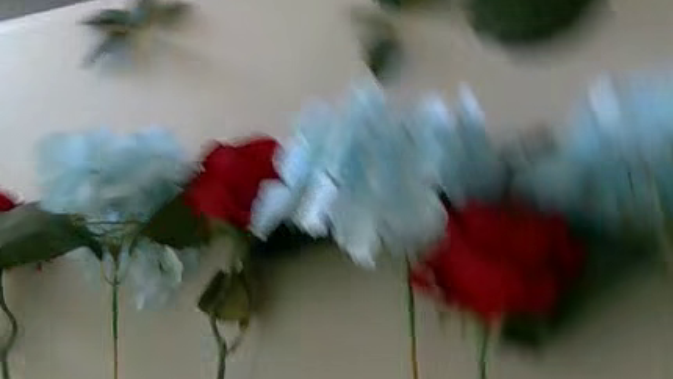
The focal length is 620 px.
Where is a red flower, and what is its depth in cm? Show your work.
Pixel: (485, 262)
Edge pixels: (477, 315), (524, 207)
Apparent span = sqrt((524 - 477)^2 + (315 - 207)^2) = 118 px
True span: about 6.1 cm
Depth = focal length * true span / apparent span = 620 * 6.1 / 118 = 32.1 cm
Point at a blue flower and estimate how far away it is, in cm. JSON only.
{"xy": [368, 171], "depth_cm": 32.4}
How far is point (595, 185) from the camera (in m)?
0.32
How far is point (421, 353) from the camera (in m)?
0.38
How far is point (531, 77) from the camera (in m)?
0.41
